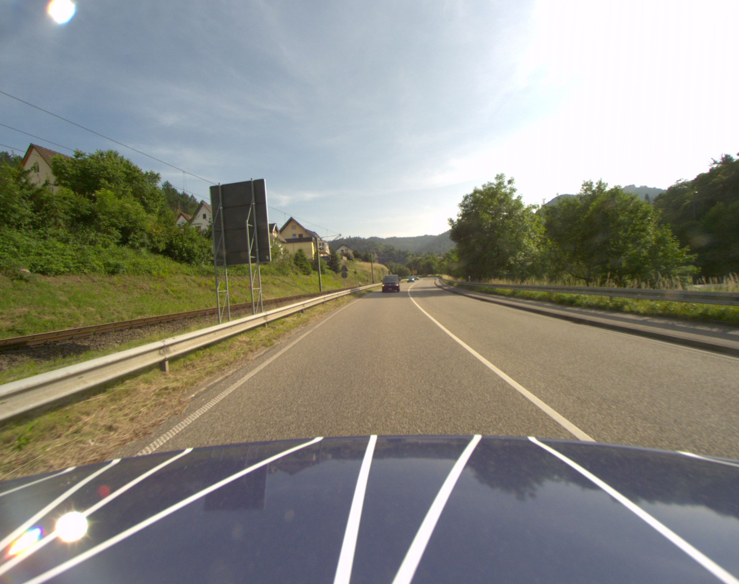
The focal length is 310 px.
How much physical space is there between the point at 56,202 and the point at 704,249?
103544 mm

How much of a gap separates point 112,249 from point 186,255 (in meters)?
5.20

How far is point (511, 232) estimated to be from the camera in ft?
99.0

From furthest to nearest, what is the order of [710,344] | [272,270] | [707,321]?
[272,270]
[707,321]
[710,344]

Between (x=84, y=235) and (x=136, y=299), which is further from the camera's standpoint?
(x=84, y=235)

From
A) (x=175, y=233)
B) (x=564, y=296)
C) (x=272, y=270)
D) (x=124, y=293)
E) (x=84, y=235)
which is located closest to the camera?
(x=564, y=296)

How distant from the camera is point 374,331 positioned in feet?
32.6

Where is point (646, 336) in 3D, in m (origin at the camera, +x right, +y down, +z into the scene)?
(6.84, 1.08, 7.51)

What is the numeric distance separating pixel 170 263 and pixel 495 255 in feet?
94.4

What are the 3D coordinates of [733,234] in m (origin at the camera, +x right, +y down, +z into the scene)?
(74.97, -11.74, 61.81)

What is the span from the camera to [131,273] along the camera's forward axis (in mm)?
21569

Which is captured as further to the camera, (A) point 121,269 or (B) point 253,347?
(A) point 121,269

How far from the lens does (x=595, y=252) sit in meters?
31.9

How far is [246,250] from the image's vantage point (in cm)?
976

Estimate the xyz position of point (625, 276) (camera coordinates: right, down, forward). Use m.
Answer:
(25.52, -1.57, 30.19)

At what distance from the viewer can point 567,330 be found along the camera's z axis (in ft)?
30.7

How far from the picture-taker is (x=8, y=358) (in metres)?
8.00

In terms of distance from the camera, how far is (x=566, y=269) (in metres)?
39.2

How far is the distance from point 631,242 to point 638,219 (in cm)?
232

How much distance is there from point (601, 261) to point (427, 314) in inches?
1118

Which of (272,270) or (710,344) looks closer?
(710,344)

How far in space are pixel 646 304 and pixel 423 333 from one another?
7.30 metres

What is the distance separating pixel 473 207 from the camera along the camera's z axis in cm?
3324
